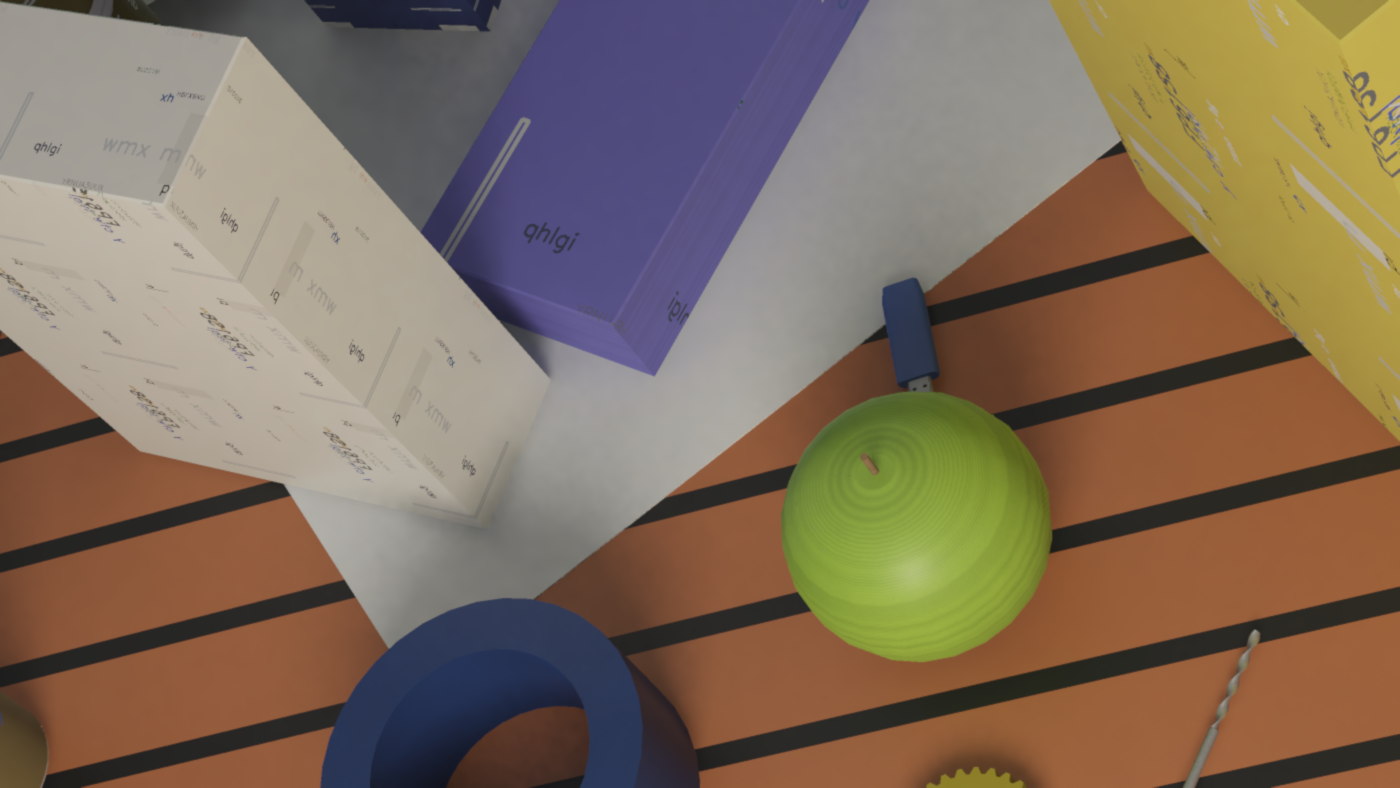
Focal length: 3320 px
**Which is at less depth: point [1034, 39] or the box located at [239, 275]? Reply in plain English.**
The box located at [239, 275], it seems.

**I'd like to know the distance between the box located at [239, 275] and the plug located at [910, 335]. Use centimeters. Reply in plain English.**
approx 23.6 cm

**Taking 60 cm as the threshold, is the plug located at [910, 335] beyond it from the camera? True or false?**
True.

**Depth to point [378, 786], please. Use centimeters. Reply in plain English.**
105.8 cm, roughly.

**Report the depth value at point [1268, 274]. Use centimeters. Reply in plain English.**
That's 101.7 cm.

**What's the camera's distance to point [987, 414]? Use centimeters. Reply in plain English.**
I'd say 102.2 cm.

**How far is it from point [1034, 39] over to point [481, 715]? Use centimeters. Reply in plain English.**
About 30.1 cm.

**Compute the depth of point [381, 714] in camera coordinates. Use centimeters. Reply in plain English.**
Looks like 106.4 cm.

